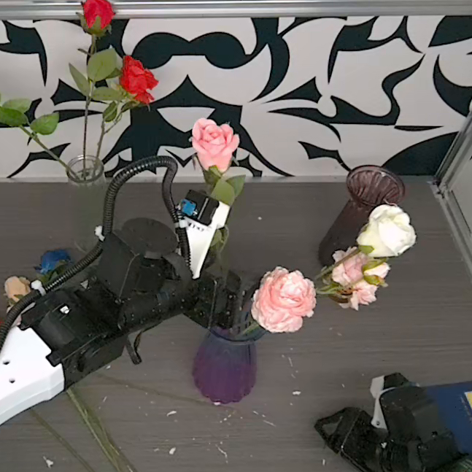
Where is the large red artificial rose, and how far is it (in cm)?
(138, 82), 93.1 cm
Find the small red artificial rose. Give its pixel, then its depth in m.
(98, 15), 0.895 m
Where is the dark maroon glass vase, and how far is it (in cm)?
(370, 187), 98.7 cm
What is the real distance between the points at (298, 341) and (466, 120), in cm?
61.6
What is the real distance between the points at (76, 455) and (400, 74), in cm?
93.2
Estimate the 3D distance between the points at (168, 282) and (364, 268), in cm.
22.6
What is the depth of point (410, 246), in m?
0.598
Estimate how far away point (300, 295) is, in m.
0.653
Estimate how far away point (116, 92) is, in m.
0.936
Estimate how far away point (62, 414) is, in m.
0.909
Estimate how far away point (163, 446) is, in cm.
87.3
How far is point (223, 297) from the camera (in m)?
0.616
